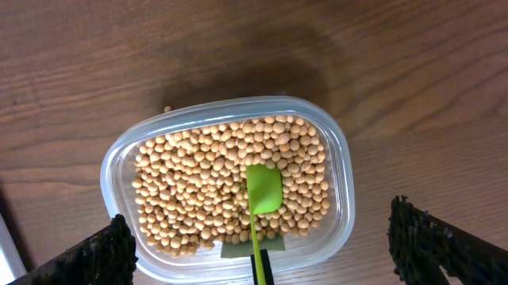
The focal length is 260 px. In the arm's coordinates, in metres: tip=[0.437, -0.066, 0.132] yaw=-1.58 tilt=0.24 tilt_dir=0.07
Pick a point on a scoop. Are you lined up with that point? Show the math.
Scoop: pixel (263, 177)
Spot straight below the gripper: (254, 170)
Gap right in the image ≈ 0.006 m
Gap up in the image ≈ -0.005 m
Image right, in the arm's axes = (cos(yaw), sin(yaw)) = (cos(-1.58), sin(-1.58)) = (-0.009, -1.000)
Image up, in the arm's axes = (-sin(yaw), cos(yaw)) = (1.000, -0.009)
Move = gap right · image right + gap up · image up = 0.006 · (-0.009, -1.000) + (-0.005) · (1.000, -0.009) = (-0.005, -0.006) m
New position = tip + move = (0.437, -0.066) + (-0.005, -0.006) = (0.432, -0.072) m
Distance to move = √((-0.005)² + (-0.006)²) = 0.008 m
Lined up (within 0.02 m)? 0.008 < 0.02, so yes
